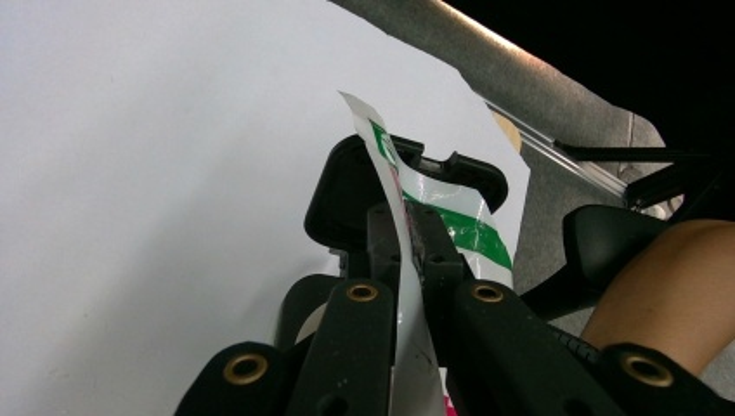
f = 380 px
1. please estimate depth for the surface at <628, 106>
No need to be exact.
131 centimetres.
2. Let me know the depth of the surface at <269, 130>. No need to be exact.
30 centimetres.
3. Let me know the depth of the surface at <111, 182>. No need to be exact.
25 centimetres.
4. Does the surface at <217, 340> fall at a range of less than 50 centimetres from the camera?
Yes.
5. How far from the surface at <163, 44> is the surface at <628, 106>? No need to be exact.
150 centimetres.
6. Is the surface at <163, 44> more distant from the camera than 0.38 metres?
No.
